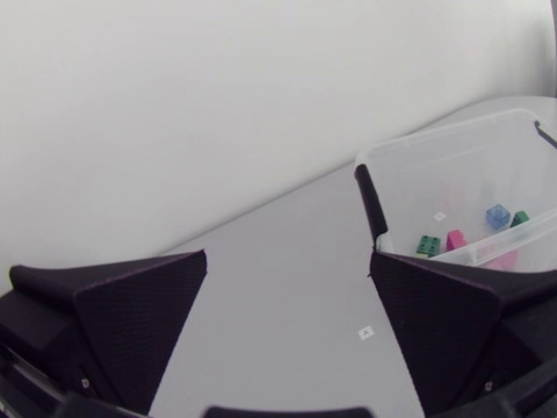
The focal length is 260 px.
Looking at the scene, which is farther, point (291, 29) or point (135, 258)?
point (135, 258)

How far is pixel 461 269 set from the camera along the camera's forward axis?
0.182 feet

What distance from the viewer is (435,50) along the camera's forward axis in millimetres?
495

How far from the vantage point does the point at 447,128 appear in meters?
0.264

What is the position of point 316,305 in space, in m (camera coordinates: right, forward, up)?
(0.055, 0.370, -0.145)

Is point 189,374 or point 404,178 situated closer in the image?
point 404,178

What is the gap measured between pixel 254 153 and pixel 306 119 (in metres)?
0.135

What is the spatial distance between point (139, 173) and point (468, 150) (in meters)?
0.596

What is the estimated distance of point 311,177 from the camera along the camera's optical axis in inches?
24.21

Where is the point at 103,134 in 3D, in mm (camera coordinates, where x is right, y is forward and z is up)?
(-361, 439, 146)

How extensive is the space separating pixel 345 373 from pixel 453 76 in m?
0.749

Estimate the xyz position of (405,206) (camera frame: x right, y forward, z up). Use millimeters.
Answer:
(160, 305, 2)

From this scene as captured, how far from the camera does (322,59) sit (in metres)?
0.469

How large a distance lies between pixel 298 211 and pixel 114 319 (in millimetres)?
502

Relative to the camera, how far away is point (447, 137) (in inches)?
10.30

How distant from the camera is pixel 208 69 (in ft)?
1.414

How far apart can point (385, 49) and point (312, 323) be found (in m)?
0.570

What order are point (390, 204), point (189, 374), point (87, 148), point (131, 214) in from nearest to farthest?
point (390, 204), point (189, 374), point (87, 148), point (131, 214)

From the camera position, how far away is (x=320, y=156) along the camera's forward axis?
59.1 centimetres

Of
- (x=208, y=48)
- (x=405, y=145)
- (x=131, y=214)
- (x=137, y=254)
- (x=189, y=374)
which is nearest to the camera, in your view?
(x=405, y=145)

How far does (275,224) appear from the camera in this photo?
21.44 inches

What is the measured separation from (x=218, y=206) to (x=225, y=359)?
348 mm

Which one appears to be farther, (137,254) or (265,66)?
(137,254)
